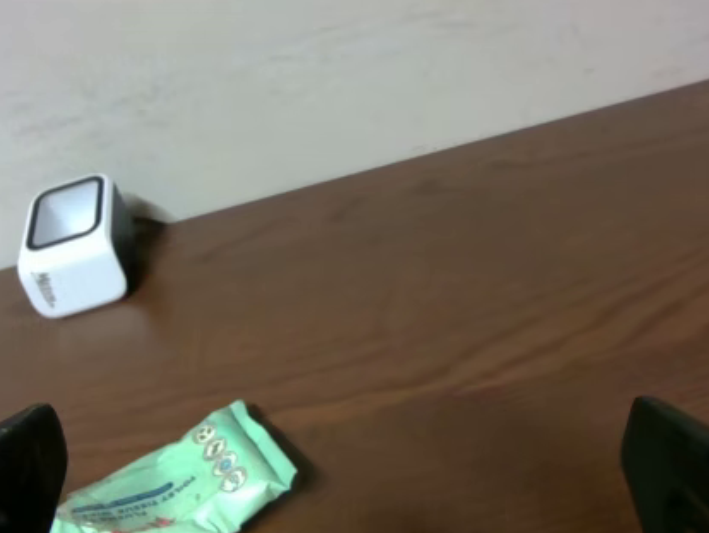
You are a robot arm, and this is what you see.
Tell me the sideways offset of the packet near (x=160, y=511) relative to the end effector. Give it in mm. A rough figure will do. Answer in JSON. Positive means right. Answer: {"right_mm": -85}
in the cam frame, jaws up or down toward the packet near (x=160, y=511)
Answer in JSON. Answer: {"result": "down"}
How far must I push the gripper forward so the fingertips line up with the packet near (x=160, y=511)? Give it in mm. A rough figure will do. Answer in JSON. Answer: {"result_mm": 118}
